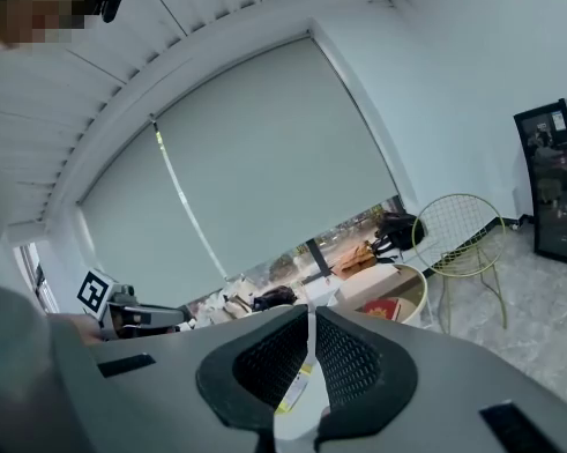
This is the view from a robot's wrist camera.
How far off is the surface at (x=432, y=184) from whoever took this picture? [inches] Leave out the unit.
42.7
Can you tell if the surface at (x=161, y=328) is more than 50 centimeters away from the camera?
no
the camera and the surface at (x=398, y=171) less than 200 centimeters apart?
yes
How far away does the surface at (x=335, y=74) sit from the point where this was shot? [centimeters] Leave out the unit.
123.2
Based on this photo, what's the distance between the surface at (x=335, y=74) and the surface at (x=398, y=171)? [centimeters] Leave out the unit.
106.5
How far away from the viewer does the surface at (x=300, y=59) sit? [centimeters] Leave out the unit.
124.0
